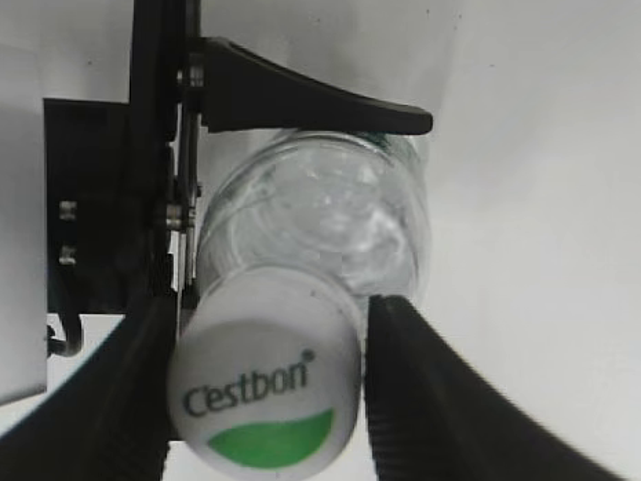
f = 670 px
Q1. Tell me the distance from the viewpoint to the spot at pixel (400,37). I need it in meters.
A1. 0.257 meters

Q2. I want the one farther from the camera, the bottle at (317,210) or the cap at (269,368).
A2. the bottle

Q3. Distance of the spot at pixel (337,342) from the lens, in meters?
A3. 0.104 meters

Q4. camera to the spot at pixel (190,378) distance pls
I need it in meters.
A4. 0.103 meters

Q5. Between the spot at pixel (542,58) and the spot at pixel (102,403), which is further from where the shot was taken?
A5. the spot at pixel (542,58)

